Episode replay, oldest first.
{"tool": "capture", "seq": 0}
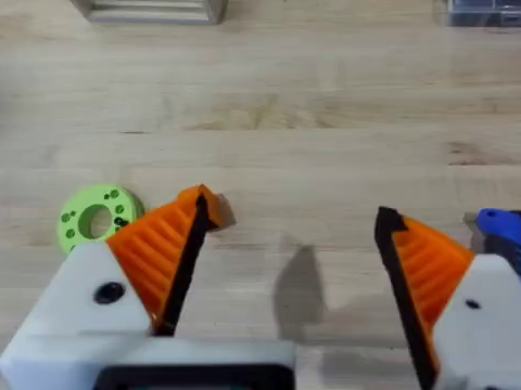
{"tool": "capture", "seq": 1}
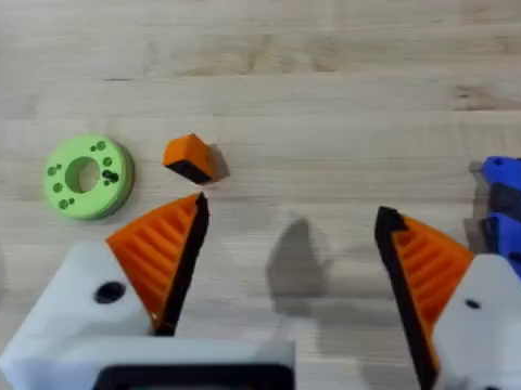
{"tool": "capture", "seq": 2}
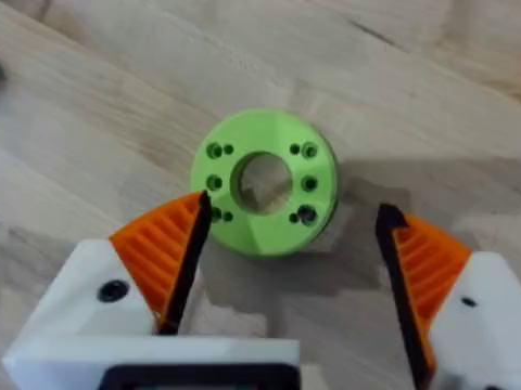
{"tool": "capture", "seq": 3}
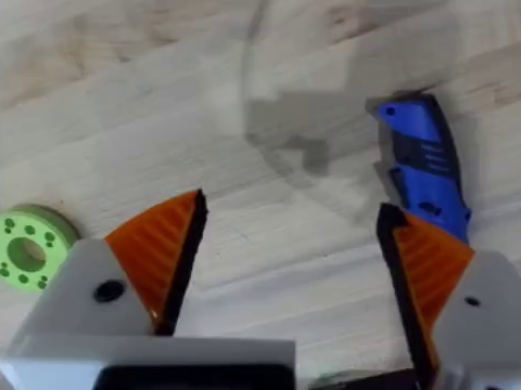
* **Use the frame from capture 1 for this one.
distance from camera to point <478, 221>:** 35.2 centimeters.
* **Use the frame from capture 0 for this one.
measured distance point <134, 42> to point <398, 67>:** 33.1 centimeters.
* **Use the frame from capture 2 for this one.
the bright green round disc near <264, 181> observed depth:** 25.1 centimeters.
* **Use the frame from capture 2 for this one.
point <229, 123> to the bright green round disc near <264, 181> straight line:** 4.2 centimeters.
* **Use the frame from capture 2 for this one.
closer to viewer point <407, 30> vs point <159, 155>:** Point <407, 30>.
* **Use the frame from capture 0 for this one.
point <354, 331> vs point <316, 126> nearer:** Point <354, 331>.
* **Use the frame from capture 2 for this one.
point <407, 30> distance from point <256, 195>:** 13.7 centimeters.
